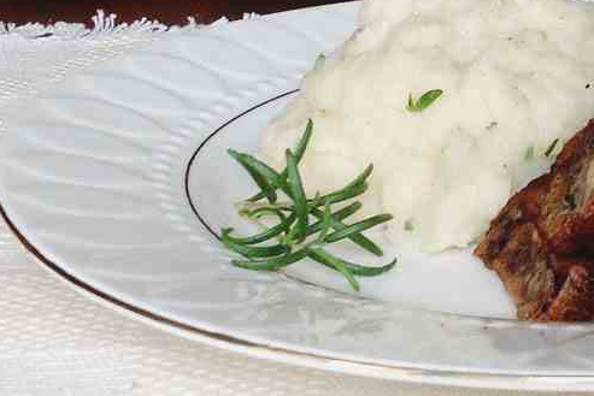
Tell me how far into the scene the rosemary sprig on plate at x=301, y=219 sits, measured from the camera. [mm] 683 mm
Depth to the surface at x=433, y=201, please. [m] 0.700 m
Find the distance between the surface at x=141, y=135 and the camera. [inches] 29.2 in
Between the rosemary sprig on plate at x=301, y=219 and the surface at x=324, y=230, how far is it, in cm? 0.8 cm
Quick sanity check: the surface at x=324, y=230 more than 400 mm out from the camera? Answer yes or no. yes
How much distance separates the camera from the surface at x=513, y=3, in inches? 29.2 in
